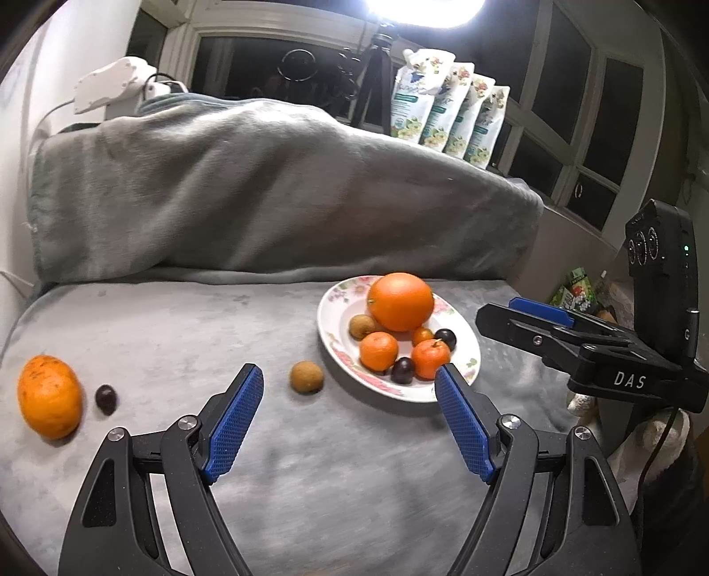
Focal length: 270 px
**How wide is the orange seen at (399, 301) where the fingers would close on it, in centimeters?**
7.2 centimeters

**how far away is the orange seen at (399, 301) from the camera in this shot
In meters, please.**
0.273 meters

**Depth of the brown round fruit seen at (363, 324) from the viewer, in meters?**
0.277 meters

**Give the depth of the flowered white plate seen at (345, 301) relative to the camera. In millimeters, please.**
307 millimeters

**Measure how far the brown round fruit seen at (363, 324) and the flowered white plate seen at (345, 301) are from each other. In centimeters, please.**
4.2 centimeters

